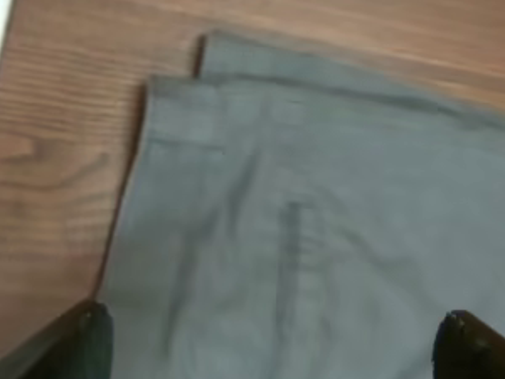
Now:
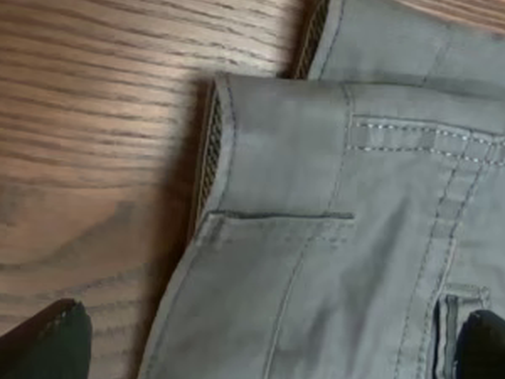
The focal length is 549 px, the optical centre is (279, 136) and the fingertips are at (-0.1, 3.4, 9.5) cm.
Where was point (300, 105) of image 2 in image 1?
[190, 88]
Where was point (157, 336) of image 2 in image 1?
[122, 216]
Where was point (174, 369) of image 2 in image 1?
[131, 239]
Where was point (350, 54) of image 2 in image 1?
[221, 65]
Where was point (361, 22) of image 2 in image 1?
[225, 50]
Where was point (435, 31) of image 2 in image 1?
[270, 54]
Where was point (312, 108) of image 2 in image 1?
[197, 90]
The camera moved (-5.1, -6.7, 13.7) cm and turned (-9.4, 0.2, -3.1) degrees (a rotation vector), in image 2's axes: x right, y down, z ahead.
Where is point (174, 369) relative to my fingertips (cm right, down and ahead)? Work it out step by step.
Match in image 1: (131, 239)
Lens distortion: small
Without the rotation = (131, 239) rotated by (9.4, -0.2, 3.1) degrees = (128, 140)
Parallax in y = 140 − 369 = -229 px
Pixels from centre = 140 − 136 = 4 px
Depth = (focal length × move down − pixels from centre × move ahead) ÷ parallax = (549 × (-6.7) − 4 × 13.7) ÷ (-229) = (-3678.3 − 54.8) ÷ (-229) = -3733.1 ÷ (-229) = 16.3 cm
Right of the camera = (x − centre x) × depth ÷ focal length = (174 − 279) × 16.3 ÷ 549 = -3.1 cm
Down from the camera = (y − centre y) × depth ÷ focal length = (369 − 136) × 16.3 ÷ 549 = 6.9 cm
Offset = (right, down, depth) − fingertips = (-3.1, 6.9, 16.3) − (-0.1, 3.4, 9.5) = (-3.0, 3.5, 6.8) cm
Between the fingers? no
